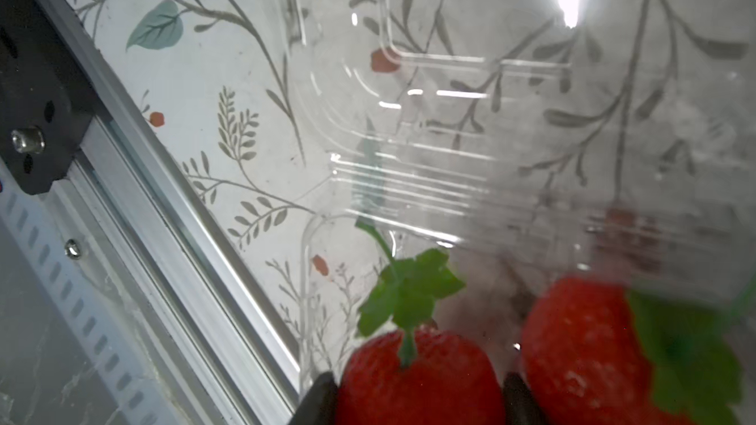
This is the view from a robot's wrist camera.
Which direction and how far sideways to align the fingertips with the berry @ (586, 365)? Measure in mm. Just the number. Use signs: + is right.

33

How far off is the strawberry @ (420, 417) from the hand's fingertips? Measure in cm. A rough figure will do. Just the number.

2

